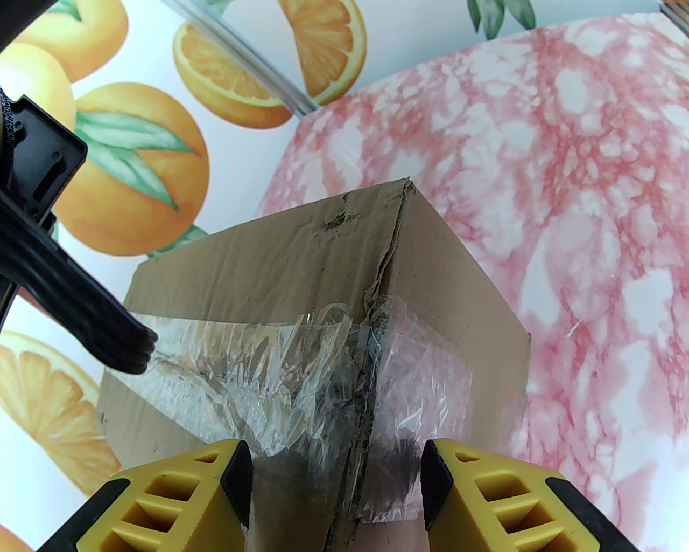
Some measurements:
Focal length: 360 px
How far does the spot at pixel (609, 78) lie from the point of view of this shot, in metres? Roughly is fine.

0.24 m

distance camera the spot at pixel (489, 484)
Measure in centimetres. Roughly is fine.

7 cm

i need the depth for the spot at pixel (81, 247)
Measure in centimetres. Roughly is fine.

38 cm

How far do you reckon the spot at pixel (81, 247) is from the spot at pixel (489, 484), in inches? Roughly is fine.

19 in

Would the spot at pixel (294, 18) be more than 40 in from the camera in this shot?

no

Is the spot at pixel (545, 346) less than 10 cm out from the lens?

no

